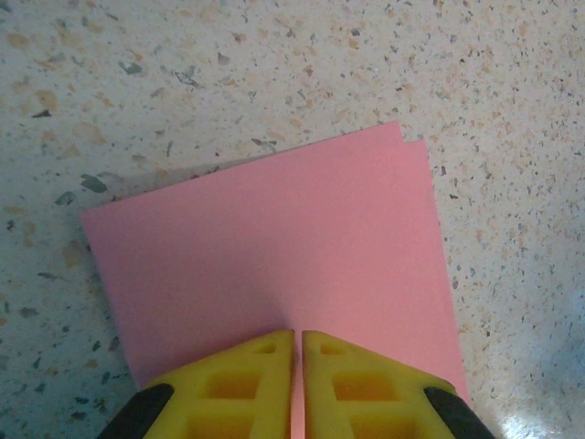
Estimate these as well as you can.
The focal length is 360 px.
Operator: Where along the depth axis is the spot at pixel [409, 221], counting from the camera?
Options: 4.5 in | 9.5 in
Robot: 4.5 in
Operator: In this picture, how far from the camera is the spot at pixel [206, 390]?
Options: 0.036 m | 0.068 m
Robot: 0.068 m
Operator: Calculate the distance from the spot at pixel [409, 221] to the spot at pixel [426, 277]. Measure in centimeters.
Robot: 2.0 cm
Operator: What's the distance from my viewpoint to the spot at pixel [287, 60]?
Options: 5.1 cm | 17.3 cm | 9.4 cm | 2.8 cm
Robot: 9.4 cm
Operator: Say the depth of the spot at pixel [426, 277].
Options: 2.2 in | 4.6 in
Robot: 4.6 in
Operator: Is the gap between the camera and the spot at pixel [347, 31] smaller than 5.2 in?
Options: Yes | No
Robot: Yes
